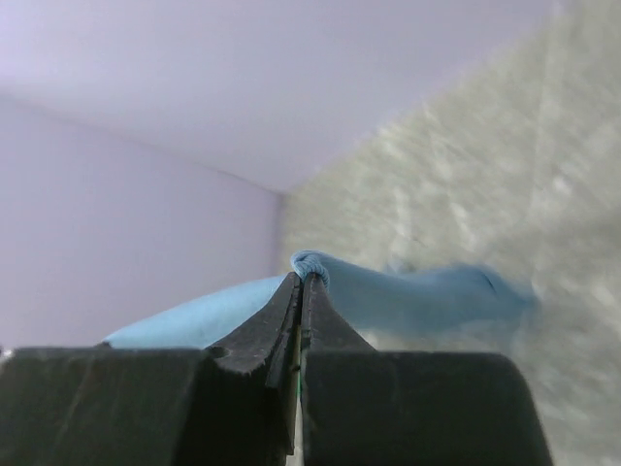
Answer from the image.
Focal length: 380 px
Pixel x=15, y=44 has a depth from the camera of 67.9 cm.
The distance between the lens and pixel x=494, y=202 is 52.9 cm.
Seen from the camera, pixel x=352, y=56 lies at a depth of 65.6 cm.
Pixel x=33, y=164 lies at roughly 82.9 cm from the camera.
Taking depth into account, pixel x=83, y=249 and pixel x=33, y=164 are 21.5 cm apart.
